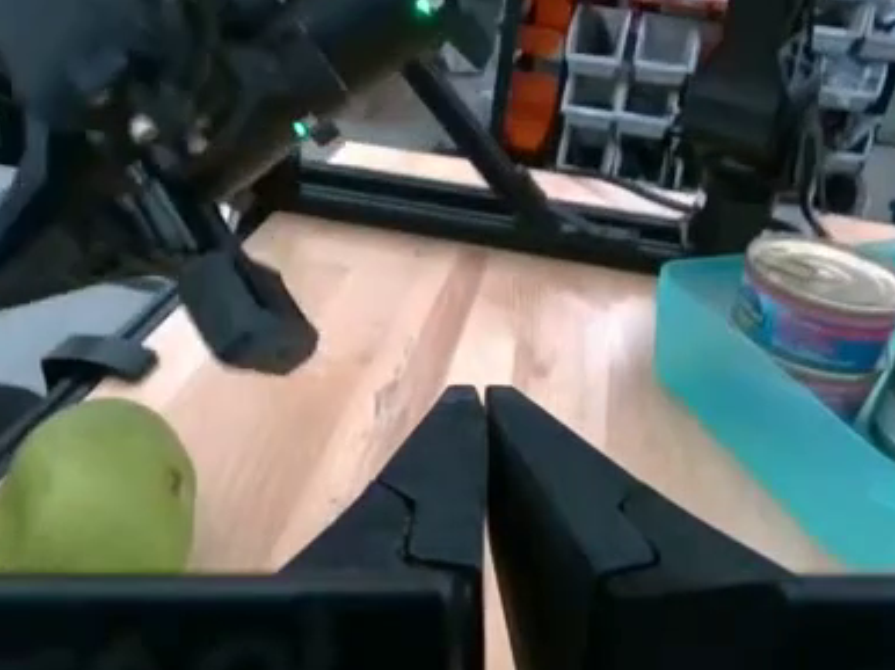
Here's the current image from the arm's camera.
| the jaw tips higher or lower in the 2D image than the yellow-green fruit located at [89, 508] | higher |
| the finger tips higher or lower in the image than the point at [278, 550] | higher |
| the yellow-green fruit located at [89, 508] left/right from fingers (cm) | 12.2 left |
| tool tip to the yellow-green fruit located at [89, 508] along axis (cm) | 12.4 |
